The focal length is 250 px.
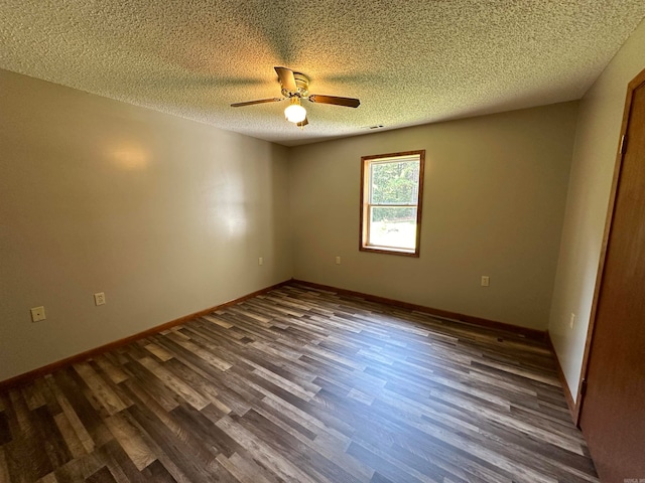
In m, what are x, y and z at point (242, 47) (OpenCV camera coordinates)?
(-0.49, -1.18, 1.52)

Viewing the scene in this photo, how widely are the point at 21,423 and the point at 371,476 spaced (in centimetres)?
219

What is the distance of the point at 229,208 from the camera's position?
11.3 ft

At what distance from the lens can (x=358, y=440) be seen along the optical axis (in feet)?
4.88

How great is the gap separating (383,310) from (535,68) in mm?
2761

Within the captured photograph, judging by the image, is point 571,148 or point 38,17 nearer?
point 38,17

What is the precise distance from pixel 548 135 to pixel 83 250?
4478 mm

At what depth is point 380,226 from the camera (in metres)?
3.68

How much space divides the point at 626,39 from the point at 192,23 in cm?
240

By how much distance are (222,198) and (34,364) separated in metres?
2.27

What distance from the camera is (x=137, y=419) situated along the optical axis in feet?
5.36

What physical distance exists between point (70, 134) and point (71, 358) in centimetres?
194

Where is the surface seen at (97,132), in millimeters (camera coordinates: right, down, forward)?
(-2029, -985, 2262)

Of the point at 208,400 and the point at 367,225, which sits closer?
the point at 208,400

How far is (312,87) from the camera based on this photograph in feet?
6.72

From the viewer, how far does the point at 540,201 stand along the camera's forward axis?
8.32 ft

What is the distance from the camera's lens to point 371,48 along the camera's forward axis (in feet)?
5.05

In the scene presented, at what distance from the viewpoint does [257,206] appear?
385cm

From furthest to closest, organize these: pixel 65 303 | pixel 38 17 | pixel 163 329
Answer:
pixel 163 329
pixel 65 303
pixel 38 17

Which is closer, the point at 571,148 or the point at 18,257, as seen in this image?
the point at 18,257

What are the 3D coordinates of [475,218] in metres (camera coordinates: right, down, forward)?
(1.75, -0.26, 2.88)

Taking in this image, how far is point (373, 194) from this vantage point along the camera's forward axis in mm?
3666

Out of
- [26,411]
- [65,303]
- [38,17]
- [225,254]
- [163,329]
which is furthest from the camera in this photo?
[225,254]
